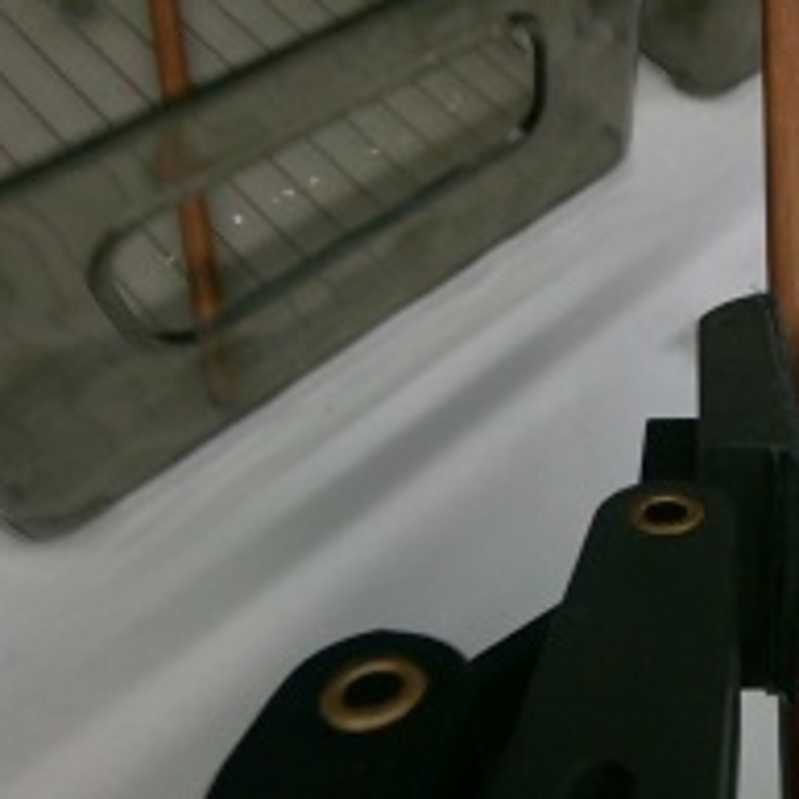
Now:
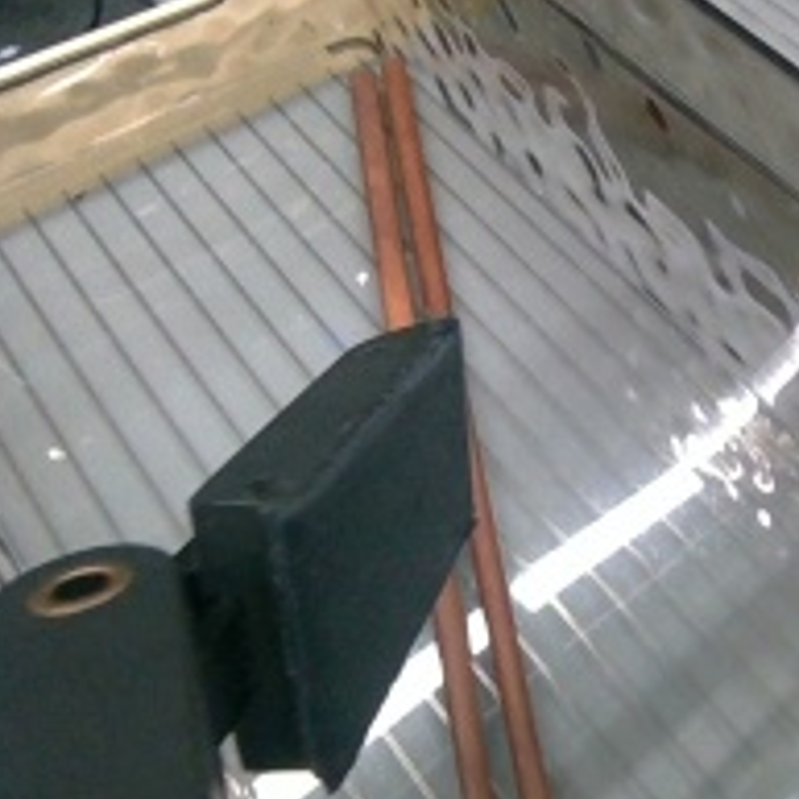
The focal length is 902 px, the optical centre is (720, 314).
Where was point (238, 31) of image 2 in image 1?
out of view
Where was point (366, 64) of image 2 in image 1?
out of view
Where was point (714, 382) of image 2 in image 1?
out of view
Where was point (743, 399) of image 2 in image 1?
hidden
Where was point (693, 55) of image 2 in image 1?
out of view
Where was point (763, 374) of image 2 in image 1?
out of view
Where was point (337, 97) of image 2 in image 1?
out of view
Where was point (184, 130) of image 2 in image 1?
out of view
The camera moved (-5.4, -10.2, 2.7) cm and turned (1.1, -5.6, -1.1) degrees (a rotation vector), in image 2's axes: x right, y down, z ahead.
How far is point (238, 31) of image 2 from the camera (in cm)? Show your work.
Match in image 1: out of view, so can't triangulate
Depth by eye ≈ 26.2 cm
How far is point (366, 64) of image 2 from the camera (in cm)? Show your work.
Match in image 1: out of view, so can't triangulate
Depth by eye ≈ 28.5 cm
